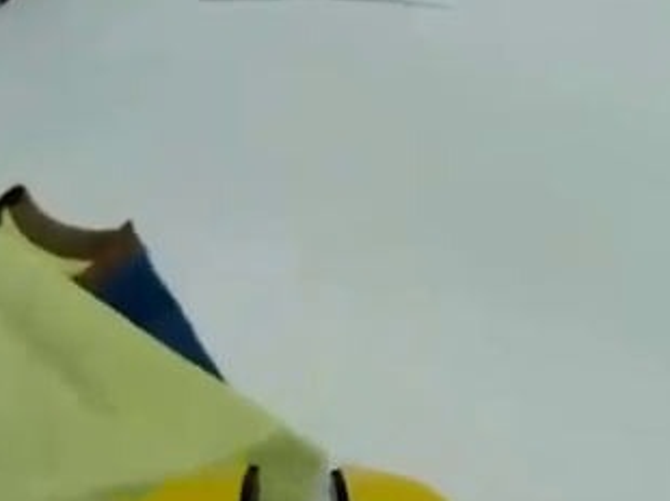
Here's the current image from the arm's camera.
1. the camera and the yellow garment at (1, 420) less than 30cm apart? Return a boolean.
True
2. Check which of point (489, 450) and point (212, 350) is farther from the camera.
Point (212, 350)
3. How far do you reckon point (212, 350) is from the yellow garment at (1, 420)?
About 9.1cm
